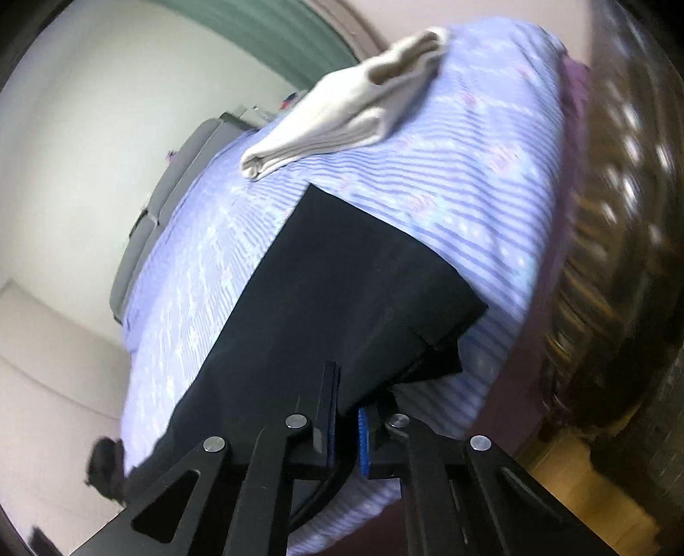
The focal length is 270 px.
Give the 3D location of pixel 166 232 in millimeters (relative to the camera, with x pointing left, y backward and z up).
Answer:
(1171, -1488, 324)

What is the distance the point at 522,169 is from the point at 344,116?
0.179 meters

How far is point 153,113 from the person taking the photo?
1467 mm

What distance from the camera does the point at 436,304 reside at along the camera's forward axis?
111 millimetres

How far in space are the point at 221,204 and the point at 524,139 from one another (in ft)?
2.277

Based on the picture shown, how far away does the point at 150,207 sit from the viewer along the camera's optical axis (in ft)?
5.441

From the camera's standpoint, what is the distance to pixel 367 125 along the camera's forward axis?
0.226 meters

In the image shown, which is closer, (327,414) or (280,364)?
(327,414)

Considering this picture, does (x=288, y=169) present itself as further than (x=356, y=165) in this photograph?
Yes

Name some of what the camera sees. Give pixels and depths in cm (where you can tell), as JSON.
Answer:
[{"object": "pants", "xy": [341, 284], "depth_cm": 16.7}, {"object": "wooden floor", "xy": [571, 472]}]

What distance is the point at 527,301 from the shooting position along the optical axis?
9.9 centimetres

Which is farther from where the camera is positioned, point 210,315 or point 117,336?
point 117,336

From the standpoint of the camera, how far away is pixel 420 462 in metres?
0.055

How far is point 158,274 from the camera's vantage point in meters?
1.360

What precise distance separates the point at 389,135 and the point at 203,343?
0.320 metres

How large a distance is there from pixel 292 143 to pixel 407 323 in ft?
0.945

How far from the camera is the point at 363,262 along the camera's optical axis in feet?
0.533

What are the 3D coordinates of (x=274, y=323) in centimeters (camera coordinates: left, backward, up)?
(5.2, -19.7, -3.4)
